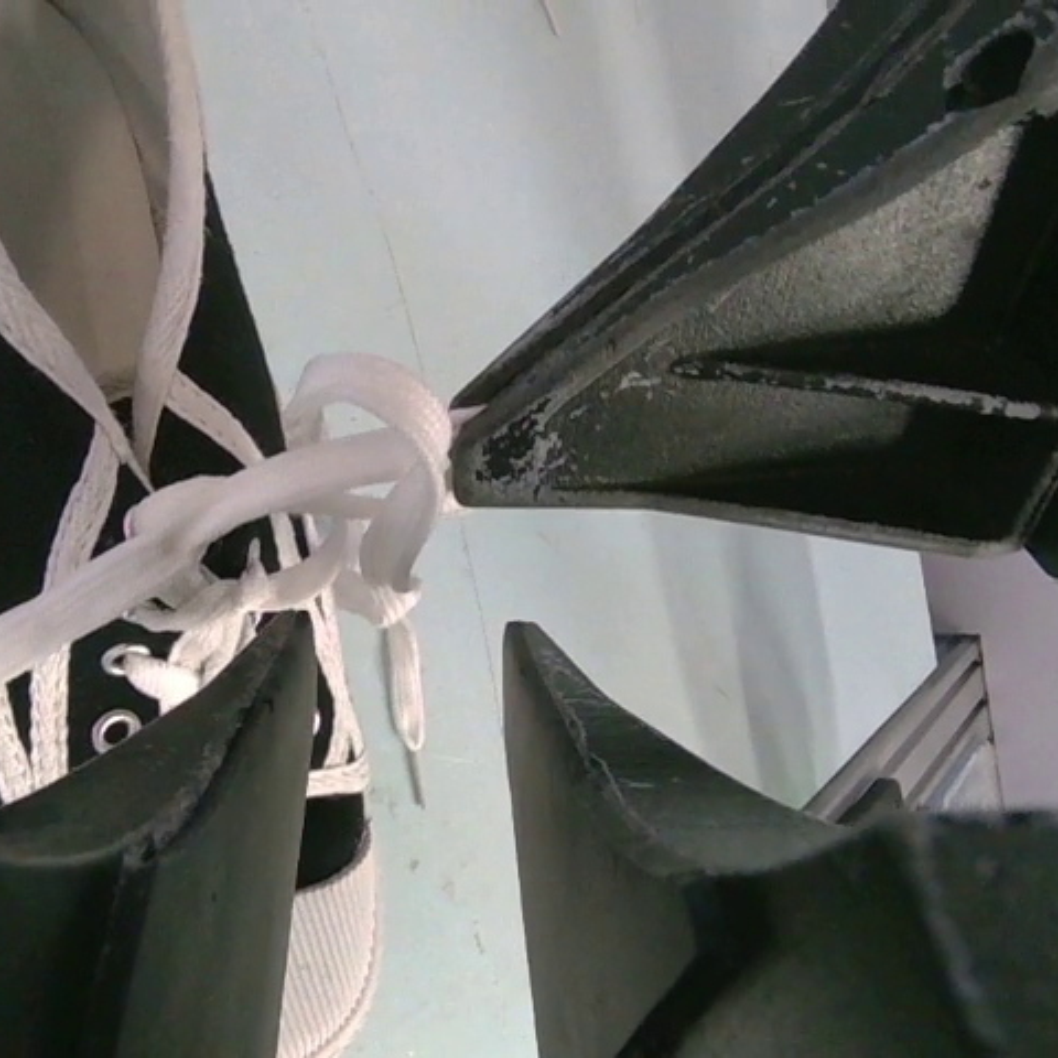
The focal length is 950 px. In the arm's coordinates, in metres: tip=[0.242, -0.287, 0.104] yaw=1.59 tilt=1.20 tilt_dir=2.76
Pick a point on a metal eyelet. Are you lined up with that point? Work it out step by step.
Metal eyelet: pixel (122, 649)
Where the gripper would land if lowered straight down: (105, 654)
Gap right in the picture ~ -0.024 m
Gap up in the picture ~ 0.000 m
Picture right, in the arm's axes = (cos(yaw), sin(yaw)) = (cos(1.59), sin(1.59)) = (-0.019, 1.000)
Picture up, in the arm's axes = (-sin(yaw), cos(yaw)) = (-1.000, -0.019)
Move = gap right * picture right + gap up * picture up = -0.024 * (-0.019, 1.000) + 0.000 * (-1.000, -0.019) = (0.000, -0.024) m
Target = tip + move = (0.242, -0.287) + (0.000, -0.024) = (0.242, -0.311) m
Length of the move = sqrt(0.000**2 + (-0.024)**2) = 0.024 m
Lined up (within 0.02 m)? 0.024 >= 0.02, so no
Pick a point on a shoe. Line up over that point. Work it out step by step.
Shoe: pixel (65, 483)
Where the gripper would land if lowered straight down: (105, 654)
Gap right in the picture ~ -0.042 m
Gap up in the picture ~ 0.025 m
Picture right, in the arm's axes = (cos(yaw), sin(yaw)) = (cos(1.59), sin(1.59)) = (-0.019, 1.000)
Picture up, in the arm's axes = (-sin(yaw), cos(yaw)) = (-1.000, -0.019)
Move = gap right * picture right + gap up * picture up = -0.042 * (-0.019, 1.000) + 0.025 * (-1.000, -0.019) = (-0.024, -0.042) m
Target = tip + move = (0.242, -0.287) + (-0.024, -0.042) = (0.218, -0.329) m
Length of the move = sqrt((-0.024)**2 + (-0.042)**2) = 0.048 m
Lined up already (within 0.02 m)? 0.048 >= 0.02, so no
